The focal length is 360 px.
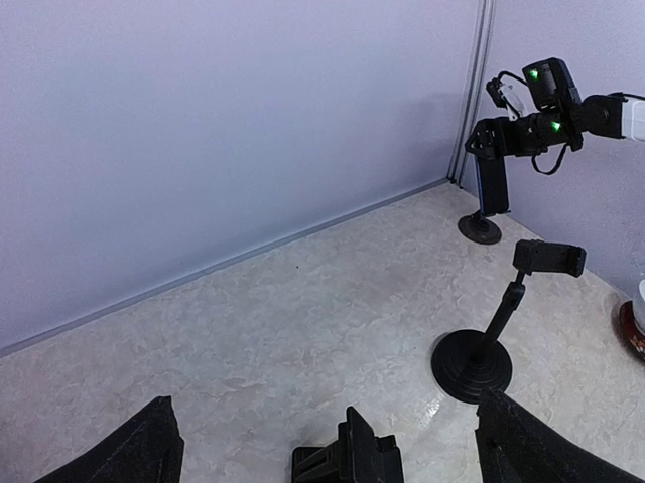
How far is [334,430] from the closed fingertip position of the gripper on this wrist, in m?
0.306

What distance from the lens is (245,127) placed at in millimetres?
496

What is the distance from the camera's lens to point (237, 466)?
1.035 feet

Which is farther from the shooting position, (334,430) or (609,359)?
(609,359)

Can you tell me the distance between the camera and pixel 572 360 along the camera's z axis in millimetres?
420

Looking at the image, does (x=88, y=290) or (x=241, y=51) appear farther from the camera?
(x=88, y=290)

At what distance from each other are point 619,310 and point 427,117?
563 mm

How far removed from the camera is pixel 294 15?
438mm

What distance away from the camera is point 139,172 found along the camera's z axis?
0.432 metres

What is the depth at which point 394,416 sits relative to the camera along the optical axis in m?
0.372

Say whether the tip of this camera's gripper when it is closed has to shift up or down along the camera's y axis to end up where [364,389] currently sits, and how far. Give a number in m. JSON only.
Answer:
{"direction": "down", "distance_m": 0.126}

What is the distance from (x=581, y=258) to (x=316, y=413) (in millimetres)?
321

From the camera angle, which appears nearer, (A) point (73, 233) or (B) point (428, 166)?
(A) point (73, 233)

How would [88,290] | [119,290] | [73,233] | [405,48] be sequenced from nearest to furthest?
1. [73,233]
2. [88,290]
3. [119,290]
4. [405,48]

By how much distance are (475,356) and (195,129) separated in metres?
0.477

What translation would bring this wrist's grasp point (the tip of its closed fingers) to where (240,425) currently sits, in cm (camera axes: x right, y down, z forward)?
(-9.5, 15.4, 26.1)

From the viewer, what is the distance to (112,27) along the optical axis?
0.311 m

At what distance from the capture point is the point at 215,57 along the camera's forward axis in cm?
41.2

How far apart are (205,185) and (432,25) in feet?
1.726

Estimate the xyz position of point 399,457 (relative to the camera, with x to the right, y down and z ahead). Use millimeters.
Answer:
(80, 227, 322)

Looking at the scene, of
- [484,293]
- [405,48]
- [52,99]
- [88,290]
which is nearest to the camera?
[52,99]

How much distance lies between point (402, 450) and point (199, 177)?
44.8 cm

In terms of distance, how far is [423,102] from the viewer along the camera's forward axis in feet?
2.259

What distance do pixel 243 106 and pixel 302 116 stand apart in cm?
10.6

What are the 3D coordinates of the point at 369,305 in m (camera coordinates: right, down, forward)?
(0.066, 0.093, 0.512)

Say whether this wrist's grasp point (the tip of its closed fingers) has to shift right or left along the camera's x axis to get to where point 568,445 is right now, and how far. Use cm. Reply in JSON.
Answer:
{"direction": "right", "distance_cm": 5.3}

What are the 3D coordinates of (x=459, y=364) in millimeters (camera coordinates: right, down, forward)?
(171, 156, 412)
